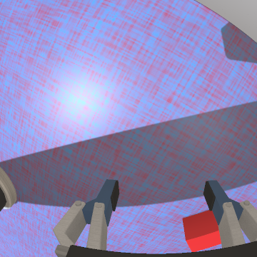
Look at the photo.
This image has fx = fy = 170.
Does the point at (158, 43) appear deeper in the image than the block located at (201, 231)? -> no
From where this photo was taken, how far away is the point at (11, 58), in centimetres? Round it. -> 17 cm
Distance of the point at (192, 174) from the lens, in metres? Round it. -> 0.18 m
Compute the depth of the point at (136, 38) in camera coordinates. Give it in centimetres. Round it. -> 14 cm
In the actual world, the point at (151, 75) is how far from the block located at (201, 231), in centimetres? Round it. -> 18 cm
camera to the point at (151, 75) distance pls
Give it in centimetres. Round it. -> 15 cm
